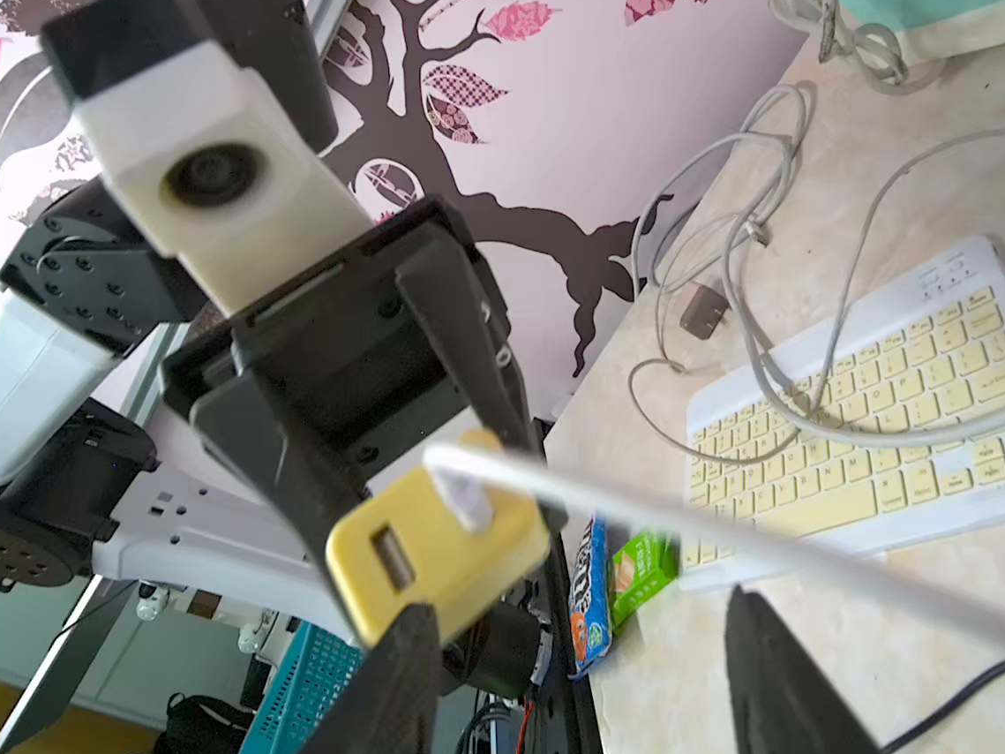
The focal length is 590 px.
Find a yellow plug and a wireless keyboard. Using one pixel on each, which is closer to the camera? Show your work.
Yellow plug: at (406, 557), depth ≈ 11.9 cm
Wireless keyboard: at (935, 343), depth ≈ 33.3 cm
Comparison: 11.9 < 33.3
Closer: yellow plug
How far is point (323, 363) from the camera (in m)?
0.180
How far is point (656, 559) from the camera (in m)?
0.429
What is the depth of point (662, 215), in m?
0.748
